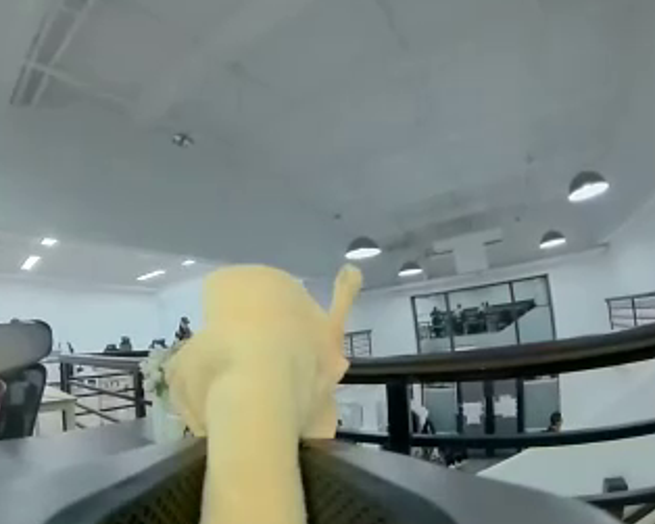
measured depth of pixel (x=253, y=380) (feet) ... 0.3
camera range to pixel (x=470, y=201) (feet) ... 19.0
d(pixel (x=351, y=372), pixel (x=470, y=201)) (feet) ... 18.7
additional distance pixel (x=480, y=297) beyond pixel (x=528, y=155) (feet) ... 5.2
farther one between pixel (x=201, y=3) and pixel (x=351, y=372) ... pixel (x=201, y=3)
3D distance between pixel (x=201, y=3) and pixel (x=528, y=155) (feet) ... 15.4
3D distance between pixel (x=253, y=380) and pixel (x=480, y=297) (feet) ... 22.0
